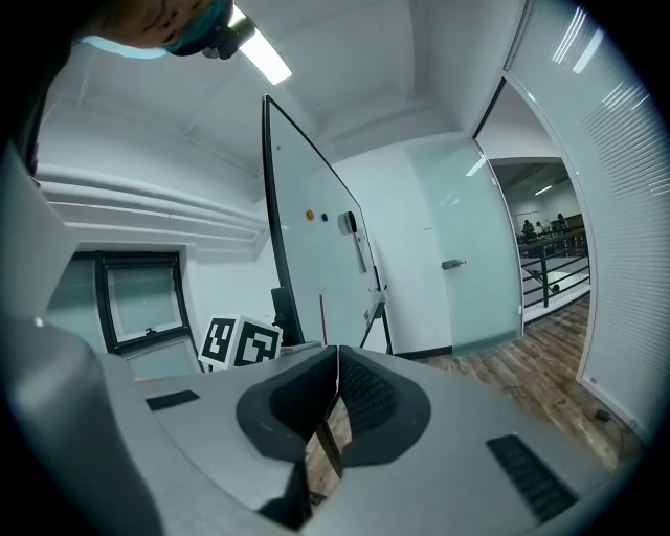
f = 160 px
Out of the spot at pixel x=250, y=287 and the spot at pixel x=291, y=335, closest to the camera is the spot at pixel x=291, y=335.
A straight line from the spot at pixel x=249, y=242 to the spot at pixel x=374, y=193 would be 189 centimeters long.
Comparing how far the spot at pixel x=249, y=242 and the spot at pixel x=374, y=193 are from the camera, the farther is the spot at pixel x=249, y=242.
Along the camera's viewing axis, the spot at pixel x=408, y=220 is 151 centimeters out.
